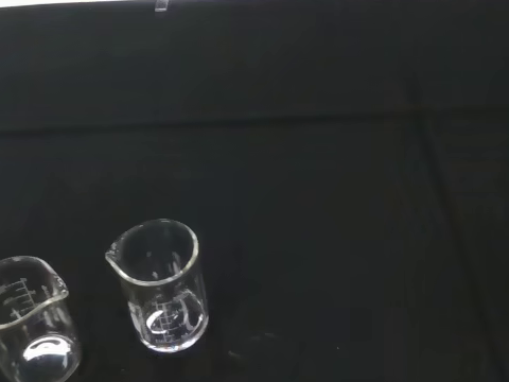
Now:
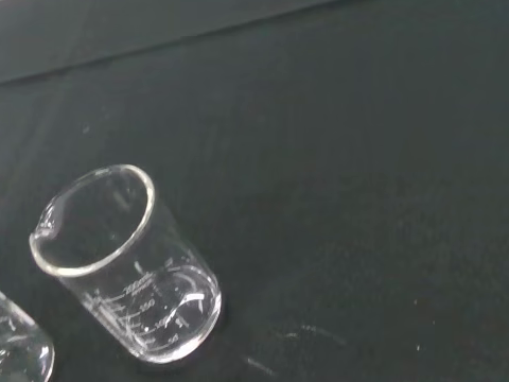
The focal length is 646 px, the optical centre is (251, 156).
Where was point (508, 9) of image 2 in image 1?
[384, 146]
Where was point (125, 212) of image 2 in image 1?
[163, 249]
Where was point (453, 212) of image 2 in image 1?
[354, 271]
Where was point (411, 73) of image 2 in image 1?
[325, 178]
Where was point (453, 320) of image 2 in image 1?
[355, 333]
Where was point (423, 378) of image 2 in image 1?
[339, 365]
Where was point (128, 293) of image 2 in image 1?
[171, 301]
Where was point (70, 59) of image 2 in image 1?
[51, 122]
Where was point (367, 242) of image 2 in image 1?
[302, 284]
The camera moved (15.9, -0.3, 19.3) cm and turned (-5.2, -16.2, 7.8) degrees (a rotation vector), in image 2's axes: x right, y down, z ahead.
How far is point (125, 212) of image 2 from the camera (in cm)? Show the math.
Same point in image 1: (163, 249)
Lens distortion: small
Without the rotation = (163, 249) rotated by (5.2, 16.2, -7.8) degrees = (356, 188)
Shift in x = 356 − 125 = 231 px
Pixels from centre = 356 − 251 = 105 px
Depth = (focal length × move right − pixels from centre × move ahead) ÷ shift = (646 × 15.9 − 105 × 19.3) ÷ 231 = (10271.4 − 2026.5) ÷ 231 = 8244.9 ÷ 231 = 35.7 cm
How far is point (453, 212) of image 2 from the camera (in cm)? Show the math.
Same point in image 1: (354, 271)
Lens distortion: small
Without the rotation = (354, 271) rotated by (5.2, 16.2, -7.8) degrees = (565, 190)
Shift in x = 565 − 453 = 112 px
Pixels from centre = 565 − 251 = 314 px
Depth = (focal length × move right − pixels from centre × move ahead) ÷ shift = (646 × 15.9 − 314 × 19.3) ÷ 112 = (10271.4 − 6060.2) ÷ 112 = 4211.2 ÷ 112 = 37.6 cm
